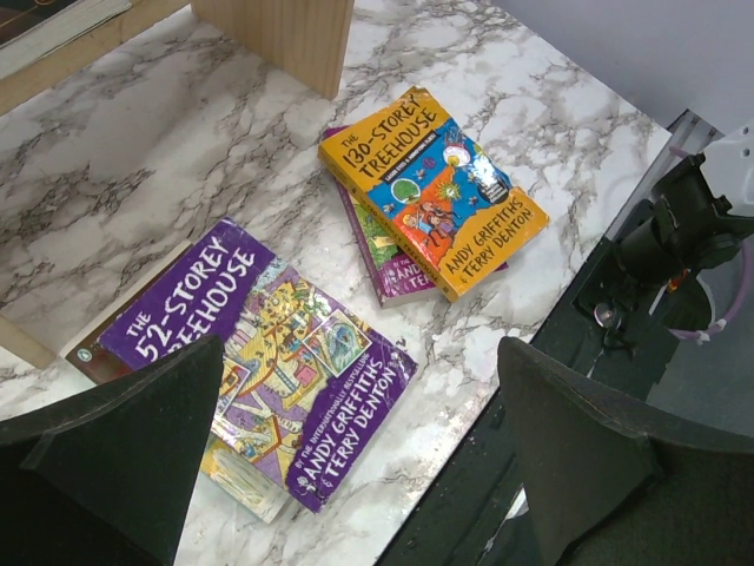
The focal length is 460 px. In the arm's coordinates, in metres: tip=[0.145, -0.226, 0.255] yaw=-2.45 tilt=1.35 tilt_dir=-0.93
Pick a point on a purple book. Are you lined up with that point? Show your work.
Purple book: pixel (296, 342)
Going straight down, the gripper lands at: (311, 443)
Gap right in the picture ≈ -0.017 m
Gap up in the picture ≈ 0.072 m
Picture right, in the arm's axes = (cos(yaw), sin(yaw)) = (cos(-2.45), sin(-2.45)) = (-0.770, -0.638)
Picture up, in the arm's axes = (-sin(yaw), cos(yaw)) = (0.638, -0.770)
Move = gap right * picture right + gap up * picture up = -0.017 * (-0.770, -0.638) + 0.072 * (0.638, -0.770) = (0.059, -0.045) m
Goal = tip + move = (0.145, -0.226) + (0.059, -0.045) = (0.204, -0.271) m
Length of the move = sqrt(0.059^2 + (-0.045)^2) = 0.074 m
Lined up (within 0.02 m)? 0.074 >= 0.02, so no
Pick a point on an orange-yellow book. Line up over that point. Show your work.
Orange-yellow book: pixel (436, 190)
Going straight down, the gripper lands at: (311, 443)
Gap right in the picture ≈ 0.104 m
Gap up in the picture ≈ 0.233 m
Picture right, in the arm's axes = (cos(yaw), sin(yaw)) = (cos(-2.45), sin(-2.45)) = (-0.770, -0.638)
Picture up, in the arm's axes = (-sin(yaw), cos(yaw)) = (0.638, -0.770)
Move = gap right * picture right + gap up * picture up = 0.104 * (-0.770, -0.638) + 0.233 * (0.638, -0.770) = (0.069, -0.246) m
Goal = tip + move = (0.145, -0.226) + (0.069, -0.246) = (0.214, -0.472) m
Length of the move = sqrt(0.069^2 + (-0.246)^2) = 0.255 m
Lined up already (within 0.02 m)? 0.255 >= 0.02, so no
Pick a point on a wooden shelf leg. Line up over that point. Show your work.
Wooden shelf leg: pixel (296, 35)
Going straight down, the gripper lands at: (311, 443)
Gap right in the picture ≈ -0.044 m
Gap up in the picture ≈ 0.406 m
Picture right, in the arm's axes = (cos(yaw), sin(yaw)) = (cos(-2.45), sin(-2.45)) = (-0.770, -0.638)
Picture up, in the arm's axes = (-sin(yaw), cos(yaw)) = (0.638, -0.770)
Move = gap right * picture right + gap up * picture up = -0.044 * (-0.770, -0.638) + 0.406 * (0.638, -0.770) = (0.293, -0.285) m
Goal = tip + move = (0.145, -0.226) + (0.293, -0.285) = (0.438, -0.511) m
Length of the move = sqrt(0.293^2 + (-0.285)^2) = 0.409 m
Lined up already (within 0.02 m)? 0.409 >= 0.02, so no
